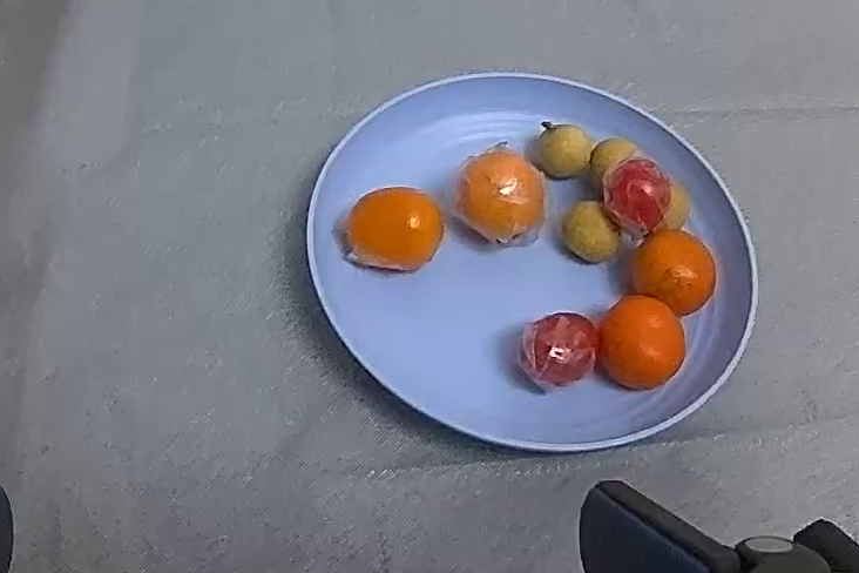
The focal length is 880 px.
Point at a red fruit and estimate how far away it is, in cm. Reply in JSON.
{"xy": [559, 343], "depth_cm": 32.9}
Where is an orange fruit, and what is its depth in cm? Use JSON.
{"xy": [643, 343], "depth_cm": 33.0}
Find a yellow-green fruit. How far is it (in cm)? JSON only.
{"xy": [592, 237], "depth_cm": 36.9}
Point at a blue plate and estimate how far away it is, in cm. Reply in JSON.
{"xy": [434, 332], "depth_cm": 36.2}
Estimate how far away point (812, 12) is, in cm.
47.7
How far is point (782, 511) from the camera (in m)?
0.309
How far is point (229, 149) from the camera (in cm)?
42.9
